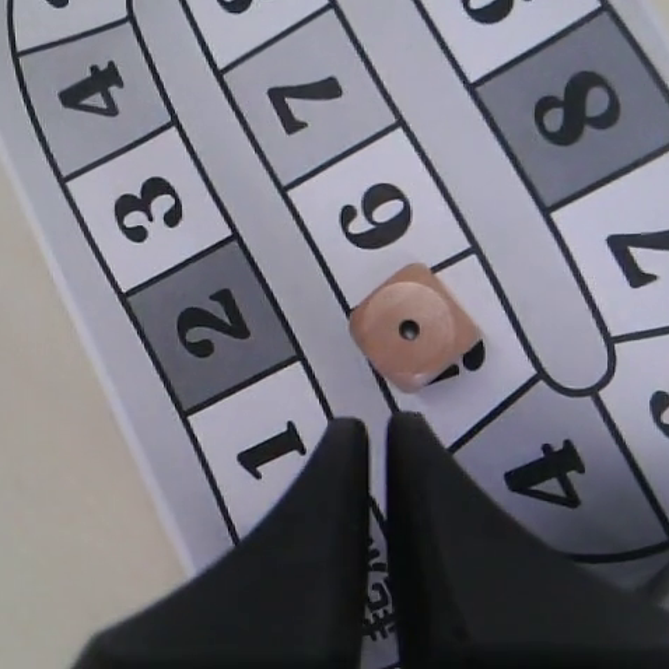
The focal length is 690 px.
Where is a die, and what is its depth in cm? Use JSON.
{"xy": [410, 326], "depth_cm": 19.1}
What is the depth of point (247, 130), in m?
0.234
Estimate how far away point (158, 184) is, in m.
0.240
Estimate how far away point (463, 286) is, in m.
0.216
